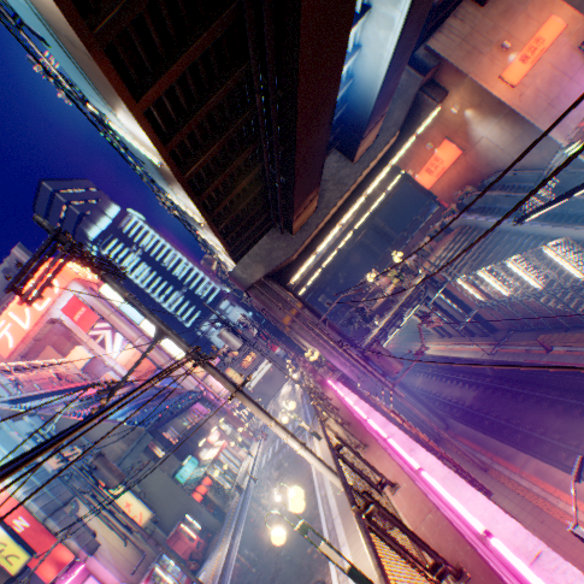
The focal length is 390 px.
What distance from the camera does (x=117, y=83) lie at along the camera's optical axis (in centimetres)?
711

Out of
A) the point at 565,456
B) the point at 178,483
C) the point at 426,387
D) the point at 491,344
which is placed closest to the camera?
the point at 565,456

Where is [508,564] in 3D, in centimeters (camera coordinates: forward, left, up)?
(478, -272, -345)

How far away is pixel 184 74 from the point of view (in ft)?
29.3

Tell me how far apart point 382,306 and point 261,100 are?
22536mm

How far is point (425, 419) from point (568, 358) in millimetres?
7183

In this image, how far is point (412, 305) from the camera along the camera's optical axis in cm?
2906

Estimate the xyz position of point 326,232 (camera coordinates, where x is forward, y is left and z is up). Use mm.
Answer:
(24442, -2049, 3517)

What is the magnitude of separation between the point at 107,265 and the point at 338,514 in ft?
28.1

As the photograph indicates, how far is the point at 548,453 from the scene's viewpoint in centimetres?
1643

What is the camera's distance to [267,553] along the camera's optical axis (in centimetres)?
1259

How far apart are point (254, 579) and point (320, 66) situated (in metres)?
15.3

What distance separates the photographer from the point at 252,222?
2034cm

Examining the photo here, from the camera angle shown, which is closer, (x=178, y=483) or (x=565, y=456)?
(x=565, y=456)

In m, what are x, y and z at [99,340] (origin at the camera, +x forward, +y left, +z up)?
(43.53, 22.82, -5.76)

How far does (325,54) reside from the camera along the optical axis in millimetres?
10155

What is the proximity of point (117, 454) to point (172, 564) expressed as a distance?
7.86 metres

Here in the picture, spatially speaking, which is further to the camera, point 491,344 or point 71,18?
point 491,344

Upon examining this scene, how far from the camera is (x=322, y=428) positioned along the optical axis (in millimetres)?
7940

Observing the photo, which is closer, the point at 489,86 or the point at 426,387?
the point at 489,86

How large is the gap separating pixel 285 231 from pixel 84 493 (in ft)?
58.4

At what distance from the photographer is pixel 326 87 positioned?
11.7 meters

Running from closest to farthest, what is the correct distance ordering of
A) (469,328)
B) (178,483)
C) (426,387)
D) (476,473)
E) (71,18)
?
(71,18), (476,473), (178,483), (469,328), (426,387)
